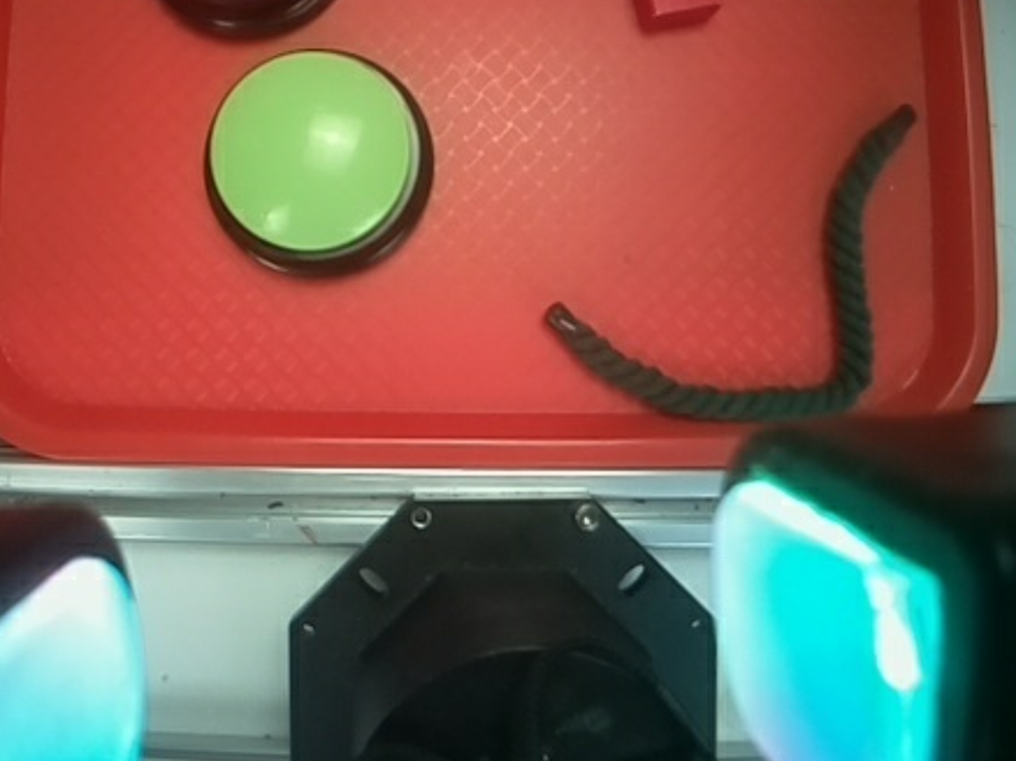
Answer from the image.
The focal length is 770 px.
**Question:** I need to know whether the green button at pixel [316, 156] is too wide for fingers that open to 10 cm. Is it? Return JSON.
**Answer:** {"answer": false}

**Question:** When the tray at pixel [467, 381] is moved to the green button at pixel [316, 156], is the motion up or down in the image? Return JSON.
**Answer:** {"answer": "up"}

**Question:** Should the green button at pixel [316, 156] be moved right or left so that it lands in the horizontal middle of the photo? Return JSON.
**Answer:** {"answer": "right"}

